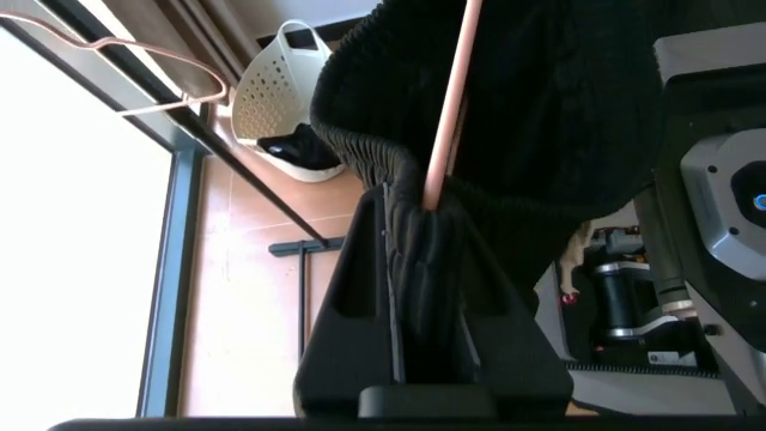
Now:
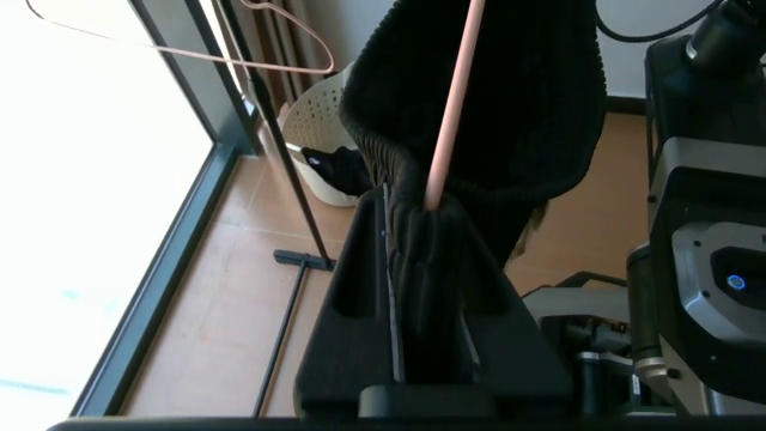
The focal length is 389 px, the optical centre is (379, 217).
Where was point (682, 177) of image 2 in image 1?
[679, 88]
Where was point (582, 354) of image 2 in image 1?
[600, 268]
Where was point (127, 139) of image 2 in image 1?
[76, 183]
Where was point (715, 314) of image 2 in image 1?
[748, 253]
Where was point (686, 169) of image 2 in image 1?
[682, 77]
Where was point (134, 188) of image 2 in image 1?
[105, 229]
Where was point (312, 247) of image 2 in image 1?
[304, 234]
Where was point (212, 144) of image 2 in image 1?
[170, 154]
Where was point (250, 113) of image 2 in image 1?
[198, 111]
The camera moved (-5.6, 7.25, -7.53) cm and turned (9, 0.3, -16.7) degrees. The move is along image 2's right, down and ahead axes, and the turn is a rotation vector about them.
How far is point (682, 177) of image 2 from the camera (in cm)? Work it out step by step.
Match in image 1: (679, 88)
Lens distortion: small
Without the rotation = (679, 88) rotated by (-9, -0.3, 16.7) degrees = (685, 240)
Disparity in y = 240 - 177 = 63 px
Pixels from centre = 240 - 217 = 23 px
Depth = (focal length * move down - pixels from centre * move ahead) / disparity = (389 * 7.25 - 23 * (-7.53)) / 63 = (2820.25 - (-173.19)) / 63 = 2993.44 / 63 = 47.5 cm
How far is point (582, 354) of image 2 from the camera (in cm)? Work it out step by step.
Match in image 1: (600, 268)
Lens distortion: small
Without the rotation = (600, 268) rotated by (-9, -0.3, 16.7) degrees = (574, 396)
Disparity in y = 396 - 354 = 42 px
Pixels from centre = 396 - 217 = 179 px
Depth = (focal length * move down - pixels from centre * move ahead) / disparity = (389 * 7.25 - 179 * (-7.53)) / 42 = (2820.25 - (-1347.87)) / 42 = 4168.12 / 42 = 99.2 cm
